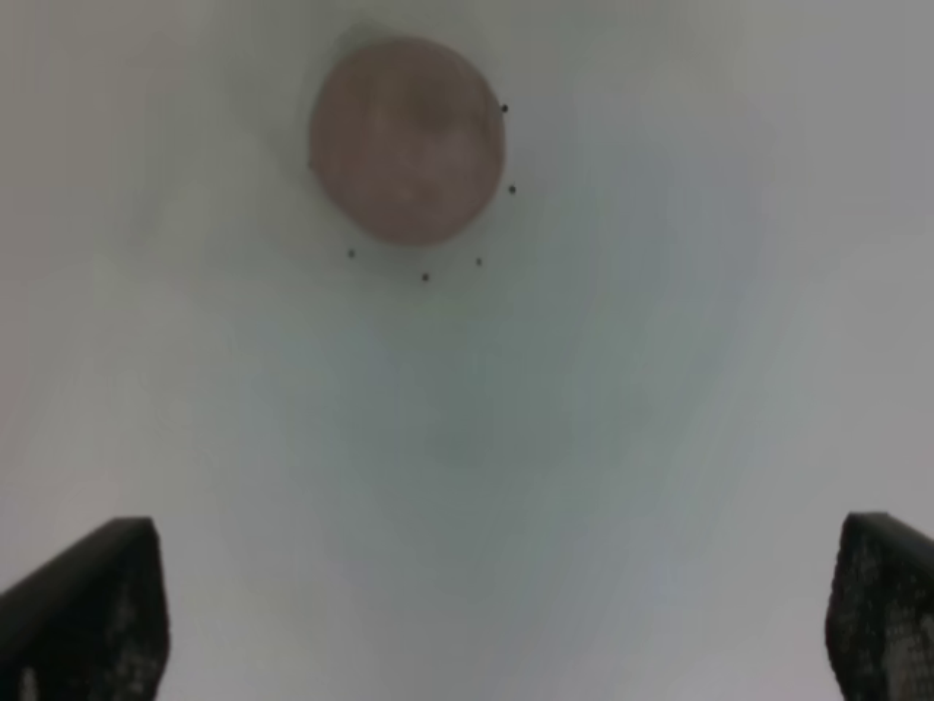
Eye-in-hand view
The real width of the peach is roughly 7.1 cm.
